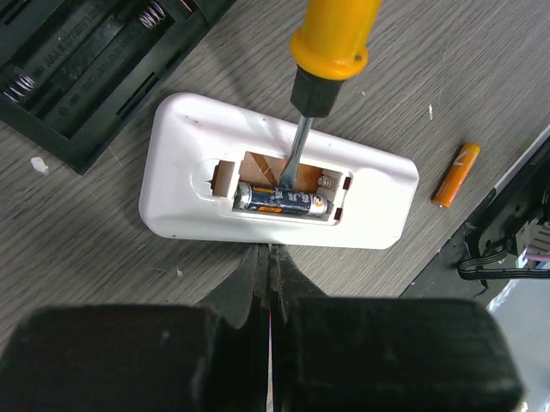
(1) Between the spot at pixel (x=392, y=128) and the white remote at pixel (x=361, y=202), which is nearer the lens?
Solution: white remote at pixel (x=361, y=202)
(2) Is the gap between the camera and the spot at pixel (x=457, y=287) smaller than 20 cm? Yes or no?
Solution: No.
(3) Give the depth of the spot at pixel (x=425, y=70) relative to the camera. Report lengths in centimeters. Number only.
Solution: 17.8
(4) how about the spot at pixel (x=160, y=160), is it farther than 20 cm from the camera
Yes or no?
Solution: No.
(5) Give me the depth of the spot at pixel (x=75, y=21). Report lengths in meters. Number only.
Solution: 0.089
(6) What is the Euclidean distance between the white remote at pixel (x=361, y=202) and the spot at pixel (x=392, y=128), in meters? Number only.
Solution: 0.054
